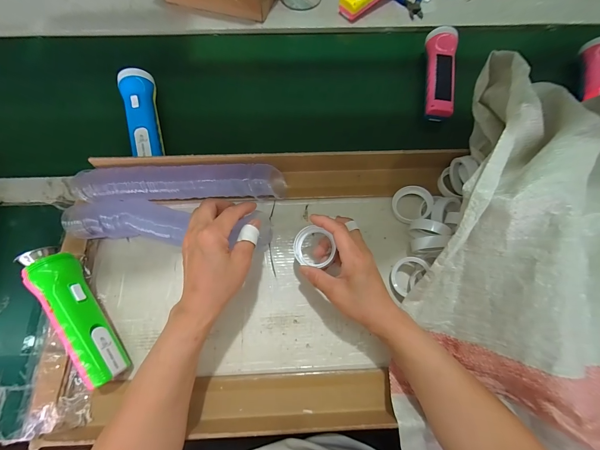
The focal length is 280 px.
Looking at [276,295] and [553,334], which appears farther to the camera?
[276,295]

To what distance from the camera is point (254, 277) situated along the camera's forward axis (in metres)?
0.39

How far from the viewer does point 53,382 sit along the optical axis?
0.33 m

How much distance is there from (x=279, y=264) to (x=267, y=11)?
1.619 feet

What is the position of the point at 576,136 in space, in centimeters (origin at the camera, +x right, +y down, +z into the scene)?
(24.8, -7.9, 25.4)

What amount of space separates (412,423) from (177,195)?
0.40 metres

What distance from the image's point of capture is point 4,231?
40.9 cm

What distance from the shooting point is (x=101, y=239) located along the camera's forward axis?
39.3 centimetres

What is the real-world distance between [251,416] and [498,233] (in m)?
0.34

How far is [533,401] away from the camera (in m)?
0.28

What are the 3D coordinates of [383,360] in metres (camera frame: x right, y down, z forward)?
(0.105, 0.170, 0.355)

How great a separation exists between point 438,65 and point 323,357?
1.650 ft

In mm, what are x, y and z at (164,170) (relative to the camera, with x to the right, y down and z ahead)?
(-186, -75, 389)

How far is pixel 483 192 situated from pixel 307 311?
24.5 centimetres

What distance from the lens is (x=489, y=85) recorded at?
359 mm

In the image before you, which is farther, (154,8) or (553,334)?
(154,8)

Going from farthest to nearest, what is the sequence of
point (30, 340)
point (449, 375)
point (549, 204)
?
point (30, 340) → point (449, 375) → point (549, 204)

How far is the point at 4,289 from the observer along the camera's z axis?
0.38 m

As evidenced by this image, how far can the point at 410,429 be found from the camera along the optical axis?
304 millimetres

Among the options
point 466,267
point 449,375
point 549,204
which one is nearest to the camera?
point 549,204

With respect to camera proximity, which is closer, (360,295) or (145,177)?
(360,295)

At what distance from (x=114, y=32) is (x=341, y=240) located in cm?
58.7

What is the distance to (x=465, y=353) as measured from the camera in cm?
30.8
